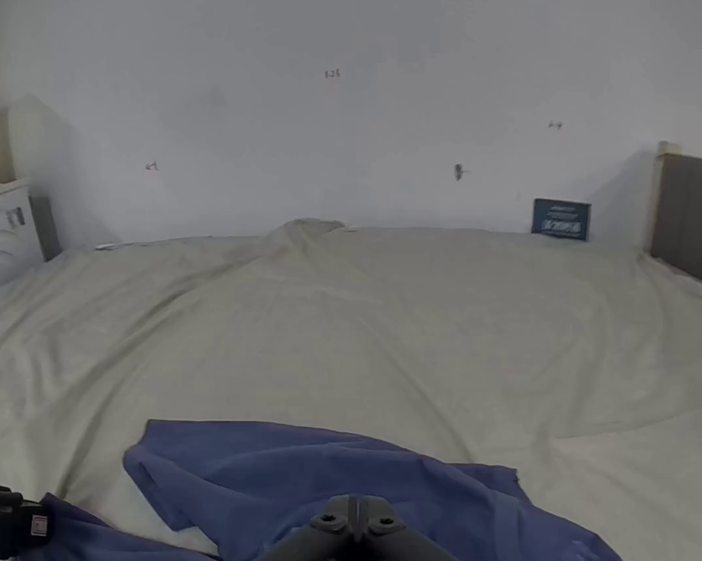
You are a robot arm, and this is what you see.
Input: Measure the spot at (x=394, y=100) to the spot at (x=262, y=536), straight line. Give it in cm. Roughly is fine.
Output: 101 cm.
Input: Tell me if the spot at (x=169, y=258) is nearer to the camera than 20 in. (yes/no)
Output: No.
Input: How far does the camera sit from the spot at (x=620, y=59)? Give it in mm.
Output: 767 mm.
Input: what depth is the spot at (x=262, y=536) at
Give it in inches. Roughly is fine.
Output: 9 in.
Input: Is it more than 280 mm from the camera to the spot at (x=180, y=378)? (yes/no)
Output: Yes.
